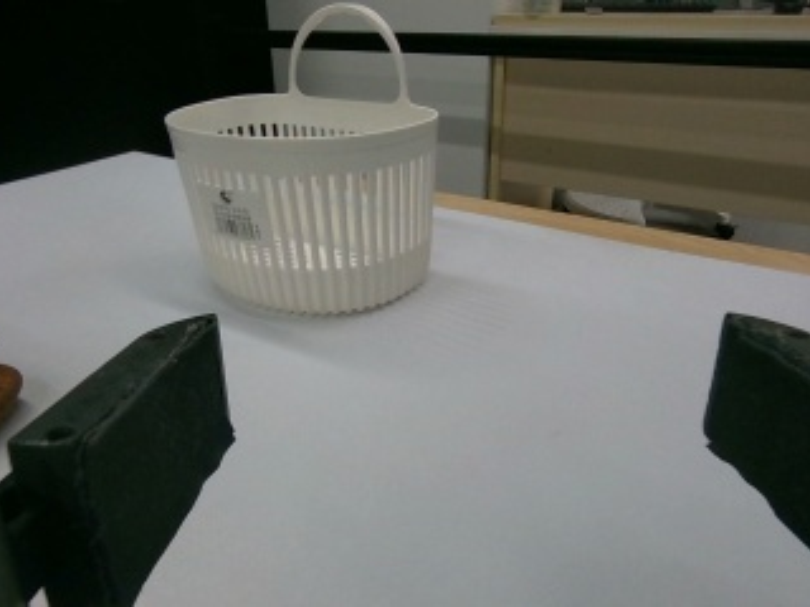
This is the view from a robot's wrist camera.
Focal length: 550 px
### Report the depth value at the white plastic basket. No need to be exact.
Estimated at 273 millimeters.

